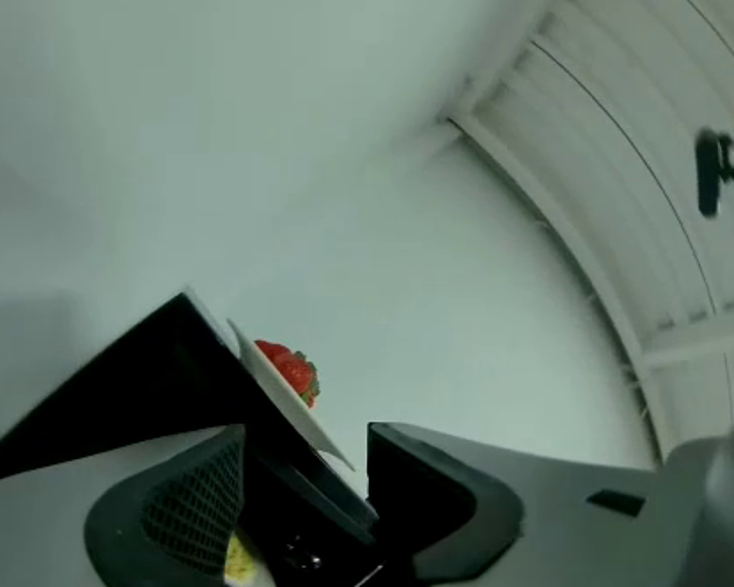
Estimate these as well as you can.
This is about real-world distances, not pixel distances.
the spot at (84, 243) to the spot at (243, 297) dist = 0.581 m.
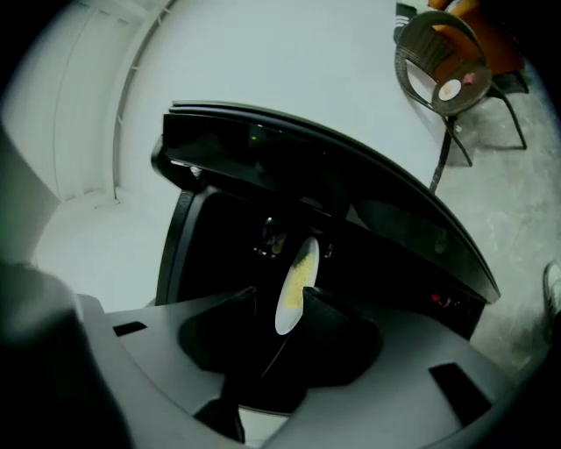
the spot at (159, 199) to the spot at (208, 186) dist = 0.763 m.
